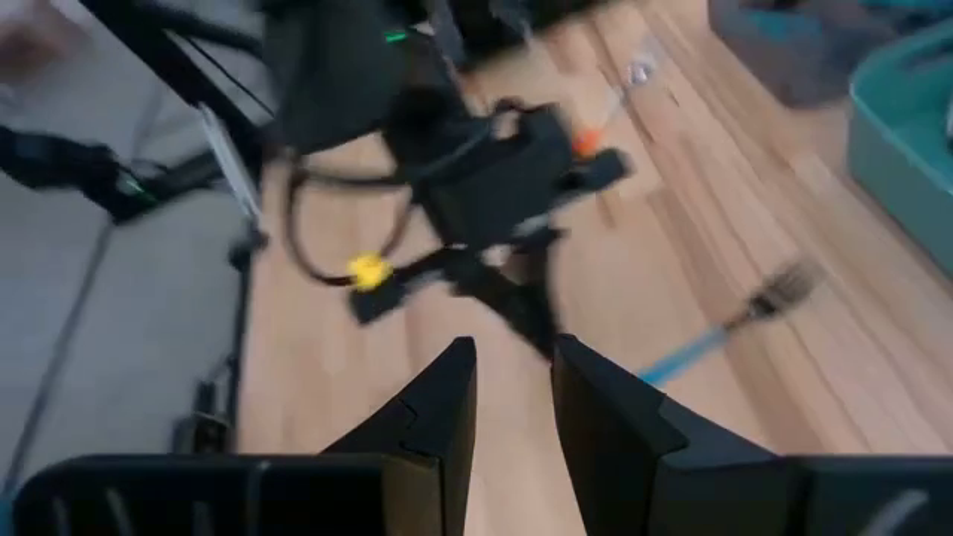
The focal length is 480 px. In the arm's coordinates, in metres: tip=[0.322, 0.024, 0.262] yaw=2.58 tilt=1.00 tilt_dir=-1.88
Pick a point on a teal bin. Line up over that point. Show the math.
Teal bin: pixel (901, 84)
Spot straight below the gripper: (636, 512)
Error right in the picture ~ 0.244 m
Error up in the picture ~ 0.267 m
Picture right, in the arm's axes = (cos(yaw), sin(yaw)) = (cos(2.58), sin(2.58)) = (-0.846, 0.533)
Picture up, in the arm's axes = (-sin(yaw), cos(yaw)) = (-0.533, -0.846)
Move = error right * picture right + error up * picture up = 0.244 * (-0.846, 0.533) + 0.267 * (-0.533, -0.846) = (-0.349, -0.096) m
Target = tip + move = (0.322, 0.024) + (-0.349, -0.096) = (-0.027, -0.072) m
Distance to move = sqrt((-0.349)**2 + (-0.096)**2) = 0.362 m
Already lined up (within 0.02 m)? 0.362 >= 0.02, so no
